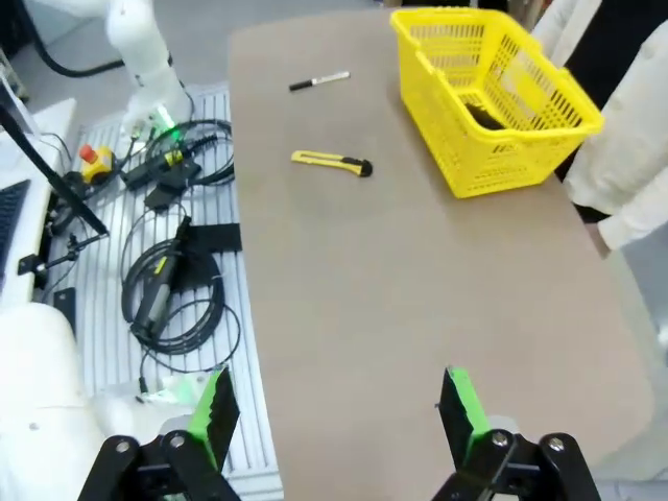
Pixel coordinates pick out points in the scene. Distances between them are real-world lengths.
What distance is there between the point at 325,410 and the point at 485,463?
41.6 centimetres

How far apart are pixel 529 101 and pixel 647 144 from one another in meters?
0.246

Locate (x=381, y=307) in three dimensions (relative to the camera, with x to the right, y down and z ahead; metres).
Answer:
(0.068, 0.068, 0.529)

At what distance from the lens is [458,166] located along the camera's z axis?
539 millimetres

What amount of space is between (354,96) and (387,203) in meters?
0.280

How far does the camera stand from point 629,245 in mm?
1595

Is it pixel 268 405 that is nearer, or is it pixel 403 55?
pixel 268 405

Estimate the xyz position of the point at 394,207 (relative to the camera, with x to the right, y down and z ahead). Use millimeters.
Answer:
(98, -85, 607)

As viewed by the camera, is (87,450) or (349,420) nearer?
(87,450)

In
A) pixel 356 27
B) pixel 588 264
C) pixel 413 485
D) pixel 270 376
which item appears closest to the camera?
pixel 413 485

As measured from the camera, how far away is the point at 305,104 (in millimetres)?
728

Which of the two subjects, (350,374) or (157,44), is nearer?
(350,374)

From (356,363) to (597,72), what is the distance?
681mm

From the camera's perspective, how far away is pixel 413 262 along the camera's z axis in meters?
0.561

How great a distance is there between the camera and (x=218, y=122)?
89.3cm

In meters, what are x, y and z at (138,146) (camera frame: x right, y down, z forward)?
(-0.495, -0.286, 0.844)

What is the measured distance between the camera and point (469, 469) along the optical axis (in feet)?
0.256

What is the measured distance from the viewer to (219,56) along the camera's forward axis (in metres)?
2.279

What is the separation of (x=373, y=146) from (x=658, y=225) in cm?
57.5

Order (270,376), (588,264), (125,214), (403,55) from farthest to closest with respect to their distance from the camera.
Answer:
(125,214), (403,55), (588,264), (270,376)

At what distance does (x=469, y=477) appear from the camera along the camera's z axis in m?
0.075

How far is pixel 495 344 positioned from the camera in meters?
0.498

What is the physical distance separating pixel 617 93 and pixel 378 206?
500 millimetres
